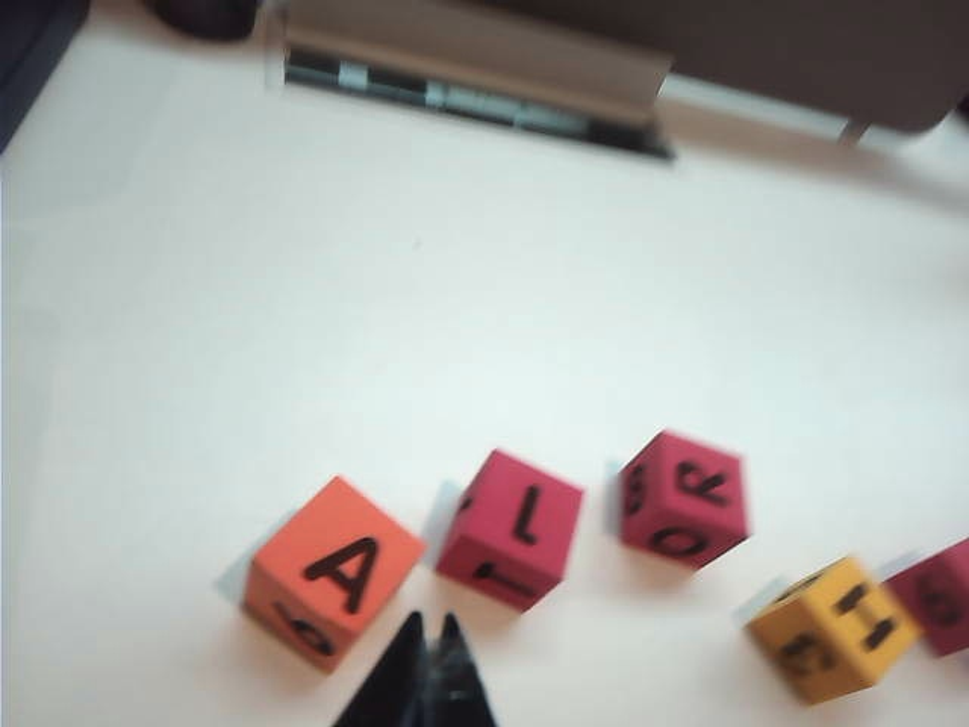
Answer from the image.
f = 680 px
Q: how far are the fingertips from the pink-red block near (x=685, y=514) in cm? Roughly is fine. Return JSON.

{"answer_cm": 28}

